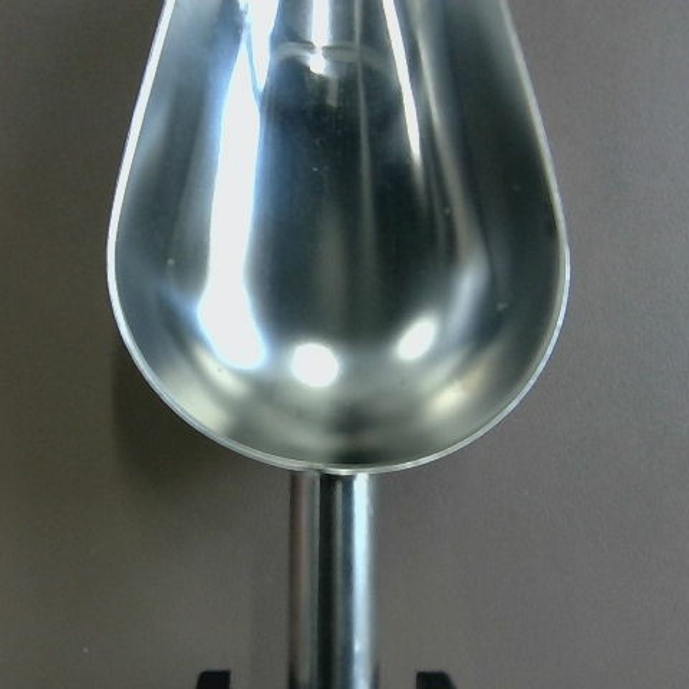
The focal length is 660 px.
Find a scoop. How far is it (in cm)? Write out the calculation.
Location: (339, 272)
Endpoints: (127, 344), (553, 344)
Span in the image = 553 - 127 = 426 px
Physical span ≈ 10.6 cm
Distance = focal length × physical span / span in the image = 660 × 10.6 / 426 = 16.4 cm
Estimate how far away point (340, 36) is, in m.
0.170
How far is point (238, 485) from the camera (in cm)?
18.1
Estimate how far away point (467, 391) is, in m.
0.164
